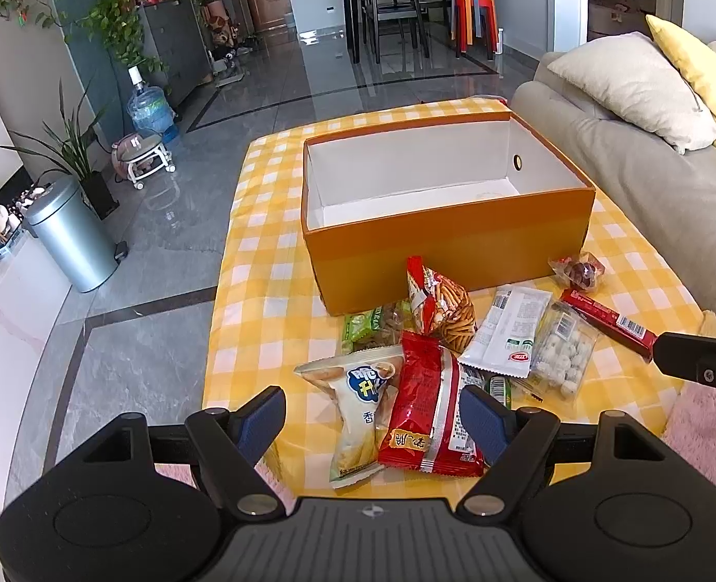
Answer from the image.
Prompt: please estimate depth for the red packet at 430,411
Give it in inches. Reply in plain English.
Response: The depth of the red packet at 430,411 is 11.4 in.

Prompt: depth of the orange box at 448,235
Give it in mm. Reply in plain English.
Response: The estimated depth of the orange box at 448,235 from the camera is 357 mm.

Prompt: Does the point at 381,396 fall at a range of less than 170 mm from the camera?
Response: No.

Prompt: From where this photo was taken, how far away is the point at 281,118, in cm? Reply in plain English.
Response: Measured from the camera, the point at 281,118 is 205.1 cm away.

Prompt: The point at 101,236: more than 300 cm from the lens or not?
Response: No.

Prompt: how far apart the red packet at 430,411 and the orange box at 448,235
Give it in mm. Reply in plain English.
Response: The red packet at 430,411 and the orange box at 448,235 are 164 mm apart.

